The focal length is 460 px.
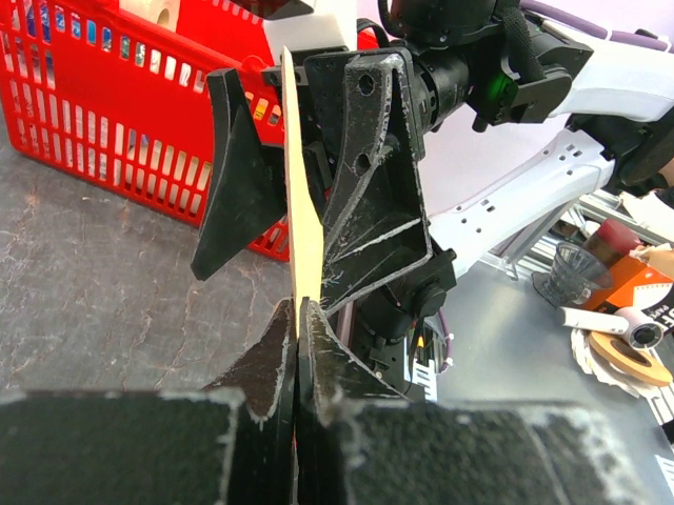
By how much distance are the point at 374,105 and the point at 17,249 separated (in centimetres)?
43.4

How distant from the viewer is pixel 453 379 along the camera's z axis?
1.917 ft

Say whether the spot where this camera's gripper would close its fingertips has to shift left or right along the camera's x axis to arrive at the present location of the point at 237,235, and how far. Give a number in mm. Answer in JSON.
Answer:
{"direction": "left", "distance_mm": 50}

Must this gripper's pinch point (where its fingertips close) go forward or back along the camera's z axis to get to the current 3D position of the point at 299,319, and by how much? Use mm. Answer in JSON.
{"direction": "back", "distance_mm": 29}

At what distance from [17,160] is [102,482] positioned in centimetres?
64.2

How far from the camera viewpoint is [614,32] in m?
0.371

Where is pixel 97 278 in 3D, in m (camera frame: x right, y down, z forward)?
(-0.253, 0.027, 0.462)

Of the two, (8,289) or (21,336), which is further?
(8,289)

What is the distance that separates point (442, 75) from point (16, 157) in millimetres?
527

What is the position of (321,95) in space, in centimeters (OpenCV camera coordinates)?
(-0.8, -7.8, 22.5)

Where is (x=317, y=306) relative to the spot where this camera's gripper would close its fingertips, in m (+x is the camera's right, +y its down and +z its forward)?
(0.006, -0.003, -0.014)

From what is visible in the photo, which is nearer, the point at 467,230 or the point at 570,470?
the point at 570,470

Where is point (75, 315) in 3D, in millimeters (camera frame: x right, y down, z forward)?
(-254, 61, 422)

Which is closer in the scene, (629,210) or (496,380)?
(496,380)

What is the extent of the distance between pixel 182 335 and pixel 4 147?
34.4 centimetres

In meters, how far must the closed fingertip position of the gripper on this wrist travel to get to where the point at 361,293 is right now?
0.078

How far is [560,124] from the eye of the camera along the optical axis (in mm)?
717

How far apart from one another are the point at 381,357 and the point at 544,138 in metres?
0.452

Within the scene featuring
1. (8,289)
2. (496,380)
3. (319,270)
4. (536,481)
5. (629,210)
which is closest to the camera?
(536,481)

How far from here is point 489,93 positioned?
300mm

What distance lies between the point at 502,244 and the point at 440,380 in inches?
14.38

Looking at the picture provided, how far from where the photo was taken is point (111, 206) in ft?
1.778

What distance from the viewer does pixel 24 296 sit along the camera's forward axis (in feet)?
1.355

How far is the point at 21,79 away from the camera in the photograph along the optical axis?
461 millimetres

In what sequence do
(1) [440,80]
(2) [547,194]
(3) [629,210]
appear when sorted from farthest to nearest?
(3) [629,210]
(2) [547,194]
(1) [440,80]

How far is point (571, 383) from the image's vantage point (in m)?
0.679

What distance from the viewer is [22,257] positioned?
0.441m
